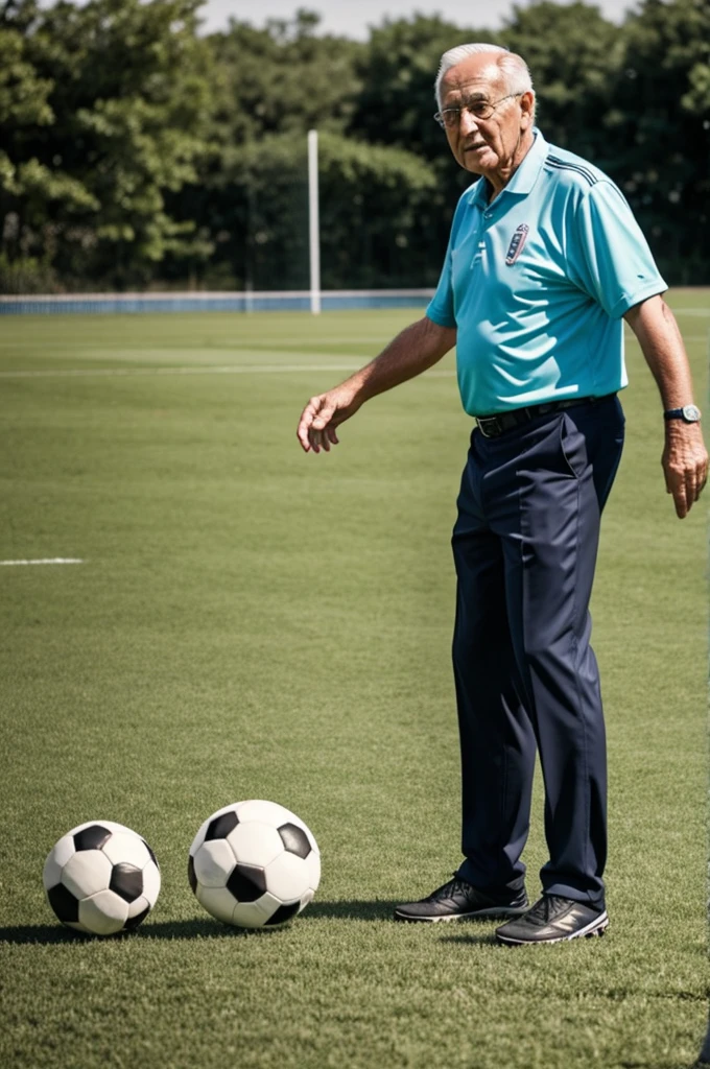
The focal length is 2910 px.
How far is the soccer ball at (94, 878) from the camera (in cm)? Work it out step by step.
Edges: (42, 878), (161, 878)
Real span ≈ 27.9 cm
Span in pixels = 161 - 42 = 119 px
Distance from the camera = focal length · real span / span in pixels = 2910 · 27.9 / 119 = 682.3 cm
